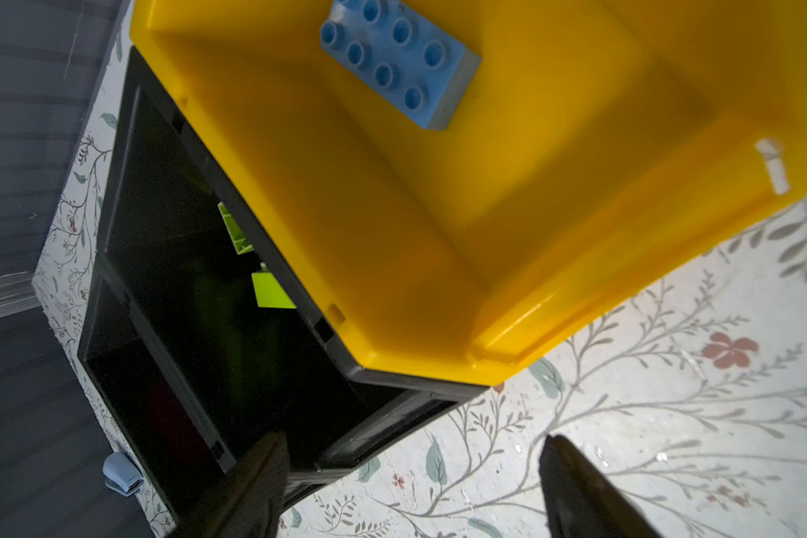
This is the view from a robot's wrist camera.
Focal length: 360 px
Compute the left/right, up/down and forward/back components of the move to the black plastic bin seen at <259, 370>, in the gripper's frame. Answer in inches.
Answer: Left: 3.7 inches; down: 2.3 inches; forward: 3.6 inches.
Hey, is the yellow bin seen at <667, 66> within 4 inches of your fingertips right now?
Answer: No.
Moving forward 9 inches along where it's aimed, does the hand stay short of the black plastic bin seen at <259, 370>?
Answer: No.
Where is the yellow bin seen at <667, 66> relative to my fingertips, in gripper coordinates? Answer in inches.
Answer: Right: 3.1 inches; up: 3.4 inches; forward: 2.6 inches.
